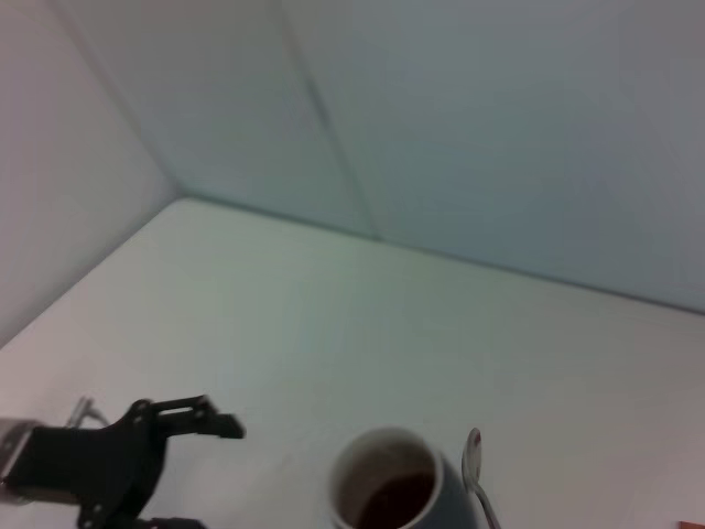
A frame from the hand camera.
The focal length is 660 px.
What's the distance to pixel 533,88 from the camera position?
around 47.4 cm
Please identify which of pixel 635,332 and pixel 228,369 is nearest the camera.
pixel 635,332
Of pixel 440,173 and pixel 91,270, is the latter farther from the camera?
yes
